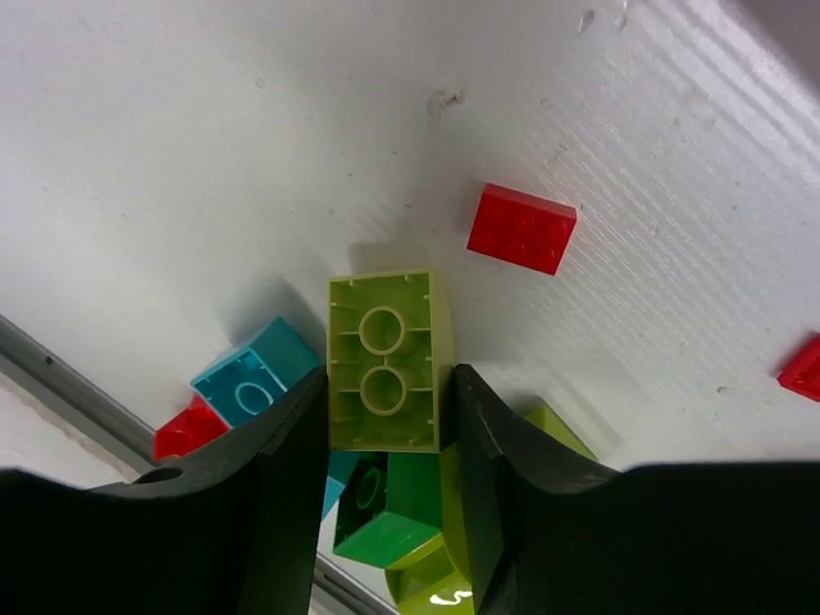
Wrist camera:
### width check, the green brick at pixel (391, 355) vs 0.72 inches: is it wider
Yes

